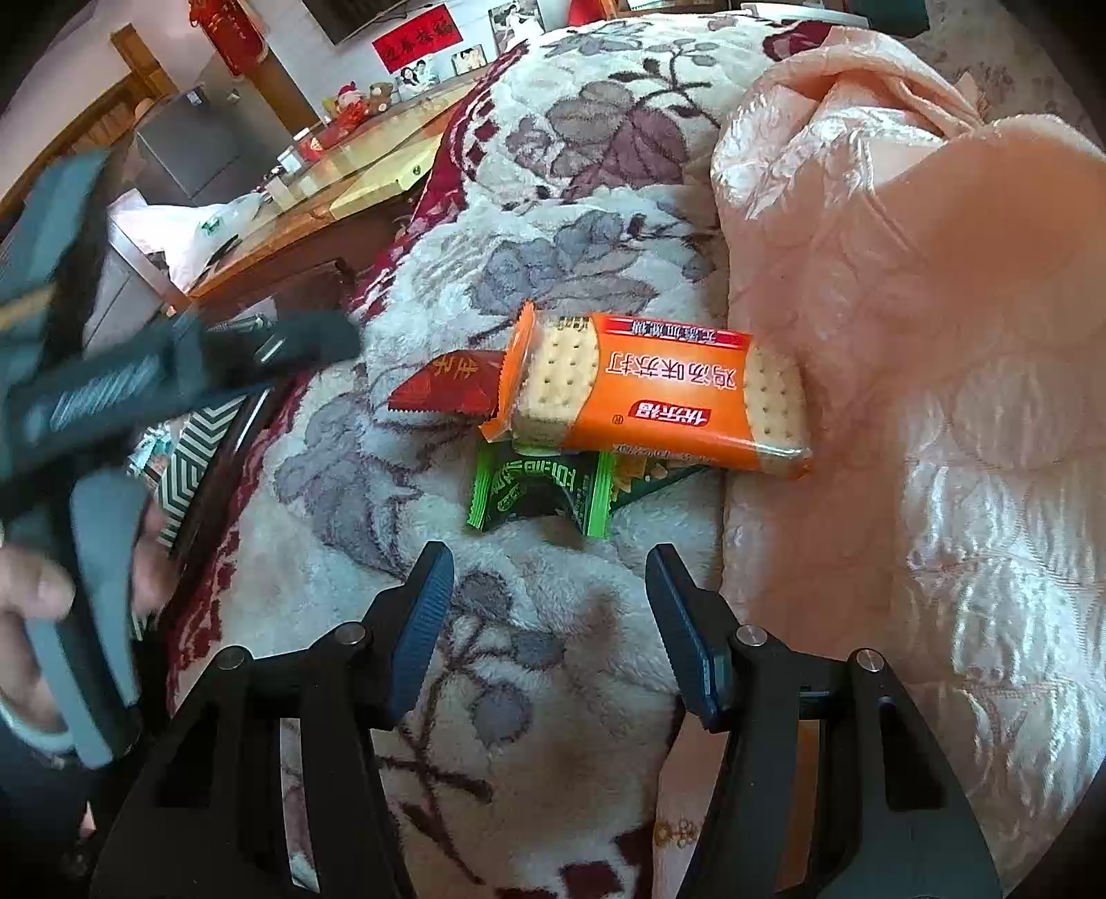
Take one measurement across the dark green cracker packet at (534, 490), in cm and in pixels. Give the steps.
Real size ~ 5.5 cm
Edges: (474, 484), (610, 499)
Apparent size = sqrt((610 - 474)**2 + (499 - 484)**2) = 137 px
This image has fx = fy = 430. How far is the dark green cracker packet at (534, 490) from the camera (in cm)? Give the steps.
Distance = focal length * real size / apparent size = 430 * 5.5 / 137 = 17.3 cm
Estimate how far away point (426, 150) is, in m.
0.487
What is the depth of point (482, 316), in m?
0.249
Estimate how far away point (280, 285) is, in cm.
79.7
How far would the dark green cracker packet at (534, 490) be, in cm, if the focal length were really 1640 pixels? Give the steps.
Distance = focal length * real size / apparent size = 1640 * 5.5 / 137 = 65.8 cm
